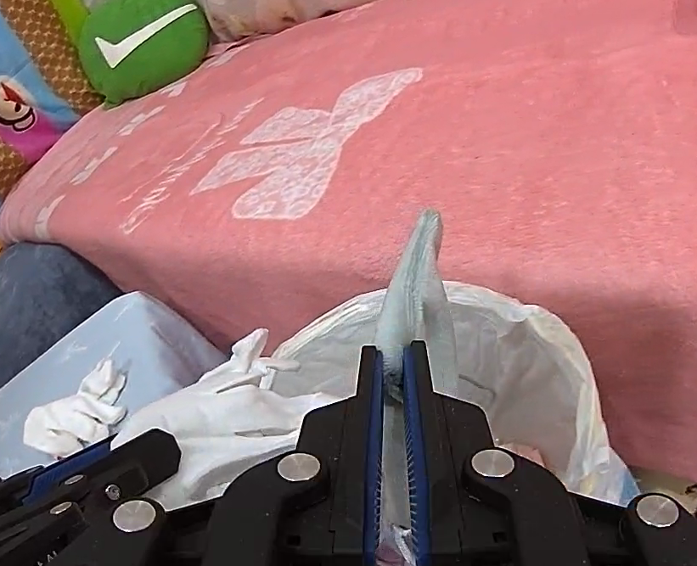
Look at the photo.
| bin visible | yes |
